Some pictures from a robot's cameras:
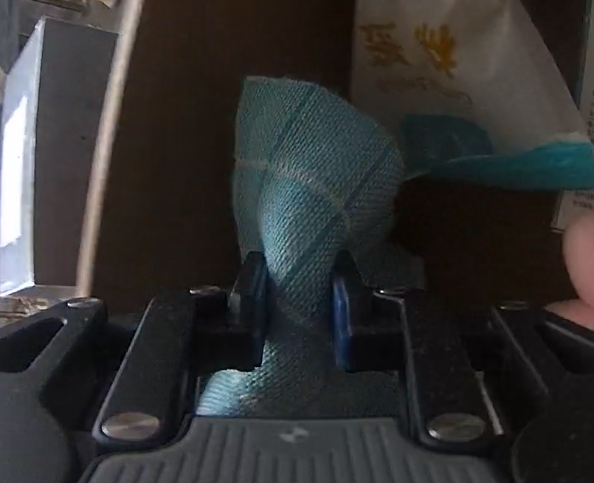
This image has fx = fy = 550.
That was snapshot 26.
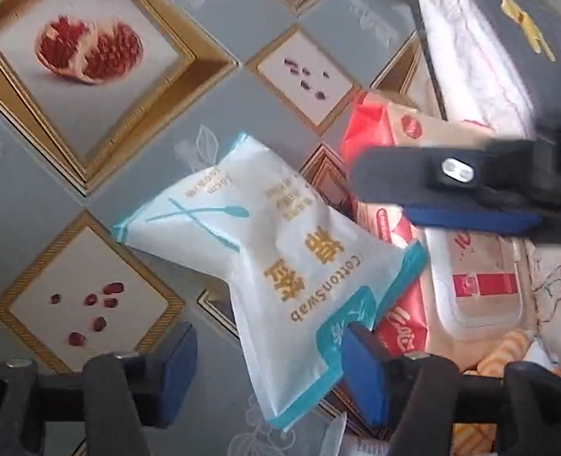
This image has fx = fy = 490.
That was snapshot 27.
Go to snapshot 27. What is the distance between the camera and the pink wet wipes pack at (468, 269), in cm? 23.3 cm.
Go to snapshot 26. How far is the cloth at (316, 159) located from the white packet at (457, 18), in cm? 6.9 cm.
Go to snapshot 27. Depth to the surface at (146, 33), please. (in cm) 25.7 cm.
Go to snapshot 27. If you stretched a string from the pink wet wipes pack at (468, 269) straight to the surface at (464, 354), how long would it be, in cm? 4.2 cm.
